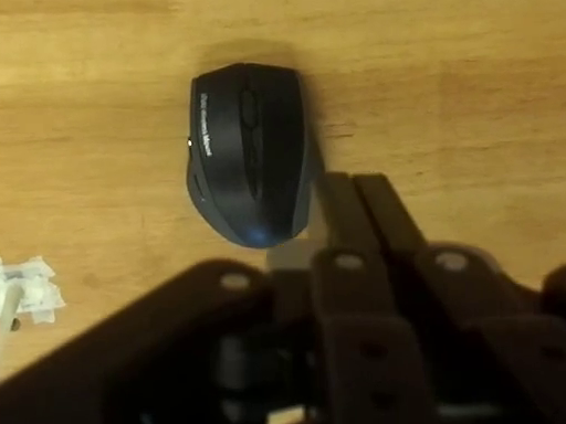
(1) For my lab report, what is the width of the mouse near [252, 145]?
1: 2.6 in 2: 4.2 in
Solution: 1: 2.6 in
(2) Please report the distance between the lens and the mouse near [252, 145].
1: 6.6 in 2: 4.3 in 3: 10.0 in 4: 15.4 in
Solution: 4: 15.4 in
